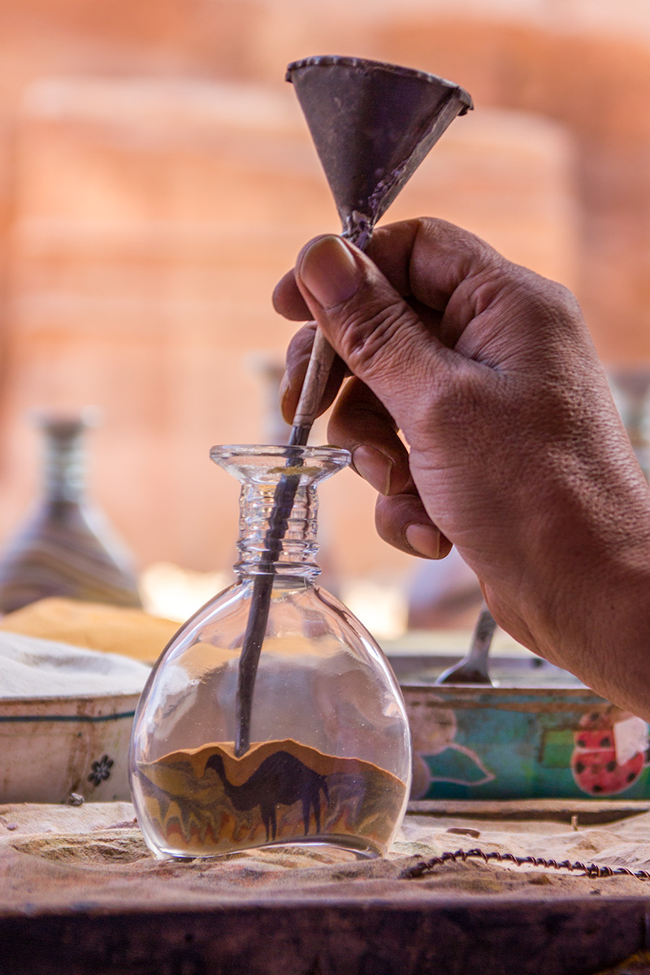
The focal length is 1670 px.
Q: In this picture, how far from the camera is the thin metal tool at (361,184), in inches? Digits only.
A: 22.6
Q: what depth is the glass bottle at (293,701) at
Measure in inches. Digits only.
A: 21.2
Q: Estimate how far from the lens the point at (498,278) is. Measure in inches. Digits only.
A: 22.2
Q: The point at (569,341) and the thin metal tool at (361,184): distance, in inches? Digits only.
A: 3.6
